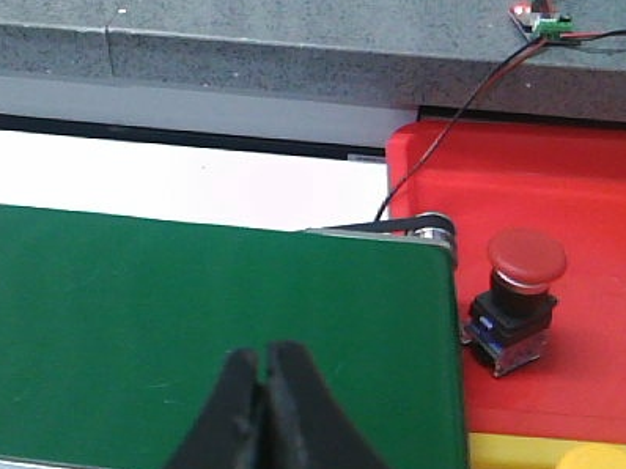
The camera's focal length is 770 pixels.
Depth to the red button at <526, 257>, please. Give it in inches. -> 15.1 in.
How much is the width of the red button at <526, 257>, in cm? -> 3.6 cm.
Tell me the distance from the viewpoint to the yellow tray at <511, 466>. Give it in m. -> 0.348 m.
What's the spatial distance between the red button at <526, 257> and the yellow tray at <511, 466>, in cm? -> 9.9 cm.
